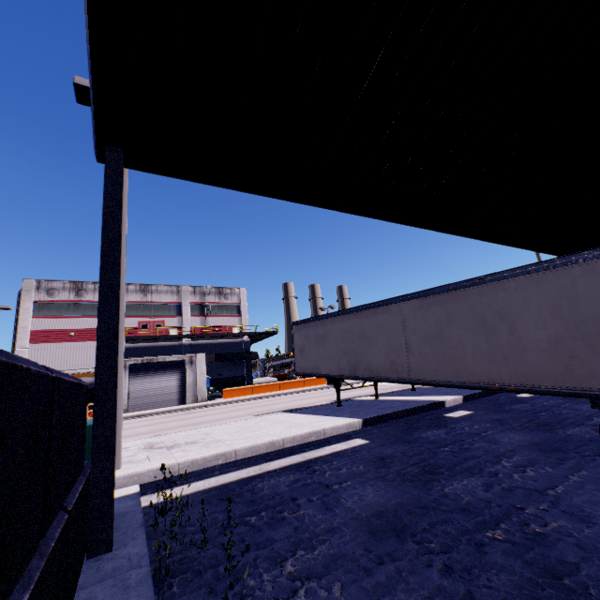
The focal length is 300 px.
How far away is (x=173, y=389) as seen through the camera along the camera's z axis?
29.7m

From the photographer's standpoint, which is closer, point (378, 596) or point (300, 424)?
point (378, 596)

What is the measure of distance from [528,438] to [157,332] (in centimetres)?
3794

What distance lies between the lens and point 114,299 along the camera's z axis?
4.22 metres

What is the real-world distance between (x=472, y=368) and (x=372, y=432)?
11.7ft

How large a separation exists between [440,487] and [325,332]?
8580mm

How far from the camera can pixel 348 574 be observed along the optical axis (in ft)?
11.3

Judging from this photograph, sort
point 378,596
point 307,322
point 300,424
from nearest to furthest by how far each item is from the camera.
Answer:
point 378,596, point 300,424, point 307,322

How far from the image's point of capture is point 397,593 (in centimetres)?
312

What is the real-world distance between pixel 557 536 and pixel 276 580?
11.7 ft

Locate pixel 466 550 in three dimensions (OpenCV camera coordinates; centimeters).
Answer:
(204, 307, 368)

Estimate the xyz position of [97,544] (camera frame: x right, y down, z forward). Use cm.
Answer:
(-234, 283, 347)

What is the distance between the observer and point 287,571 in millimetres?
3588

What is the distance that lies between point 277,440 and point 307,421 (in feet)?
8.03

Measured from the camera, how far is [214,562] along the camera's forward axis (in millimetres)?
3871

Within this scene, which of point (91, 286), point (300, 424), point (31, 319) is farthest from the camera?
point (91, 286)

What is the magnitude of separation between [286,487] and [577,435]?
24.1 ft

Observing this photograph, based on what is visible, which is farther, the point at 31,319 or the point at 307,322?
the point at 31,319

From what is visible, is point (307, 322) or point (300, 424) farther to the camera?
point (307, 322)

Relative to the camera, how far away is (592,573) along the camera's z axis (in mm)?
3170

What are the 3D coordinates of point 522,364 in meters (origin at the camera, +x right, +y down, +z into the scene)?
(5.06, 1.46, 6.81)

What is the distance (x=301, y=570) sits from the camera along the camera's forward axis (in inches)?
141

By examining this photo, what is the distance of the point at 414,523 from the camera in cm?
434
